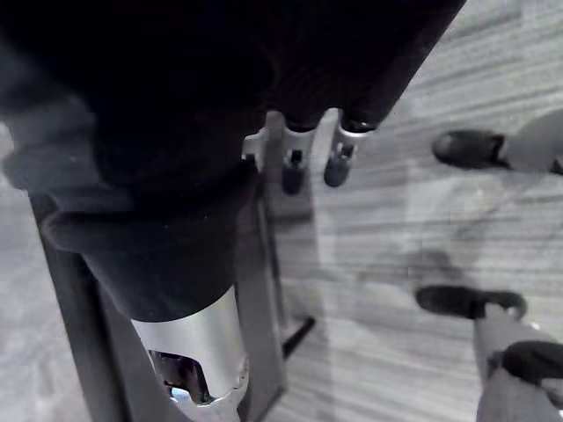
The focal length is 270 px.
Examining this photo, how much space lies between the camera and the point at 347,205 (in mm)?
639

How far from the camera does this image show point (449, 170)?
1.689 feet

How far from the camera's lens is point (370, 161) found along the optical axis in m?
0.59

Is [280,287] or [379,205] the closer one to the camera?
[379,205]

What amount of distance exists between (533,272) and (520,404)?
346mm

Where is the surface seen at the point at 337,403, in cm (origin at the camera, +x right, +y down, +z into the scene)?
(18.5, 54.8, 78.4)

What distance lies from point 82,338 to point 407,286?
59.9 cm

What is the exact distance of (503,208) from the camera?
482 mm

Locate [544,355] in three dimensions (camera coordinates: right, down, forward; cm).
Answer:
(29.9, 15.1, 28.4)

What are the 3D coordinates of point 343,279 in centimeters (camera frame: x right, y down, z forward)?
(17.7, 15.3, 68.4)

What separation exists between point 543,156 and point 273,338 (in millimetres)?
559

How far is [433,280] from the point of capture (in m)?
0.57

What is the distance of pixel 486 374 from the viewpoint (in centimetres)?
30.9

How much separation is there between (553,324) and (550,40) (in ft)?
1.61

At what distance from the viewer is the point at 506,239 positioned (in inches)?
19.22

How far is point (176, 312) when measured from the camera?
6.5 cm

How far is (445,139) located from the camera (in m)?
0.51

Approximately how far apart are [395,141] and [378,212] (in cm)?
15.6

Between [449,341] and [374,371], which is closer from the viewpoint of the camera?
[449,341]

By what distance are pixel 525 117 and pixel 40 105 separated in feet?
2.07

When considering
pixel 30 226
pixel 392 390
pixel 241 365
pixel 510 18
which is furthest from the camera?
pixel 392 390

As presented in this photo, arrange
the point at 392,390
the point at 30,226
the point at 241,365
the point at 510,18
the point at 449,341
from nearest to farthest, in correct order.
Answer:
the point at 241,365 < the point at 30,226 < the point at 510,18 < the point at 449,341 < the point at 392,390

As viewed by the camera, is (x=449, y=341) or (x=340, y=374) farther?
(x=340, y=374)
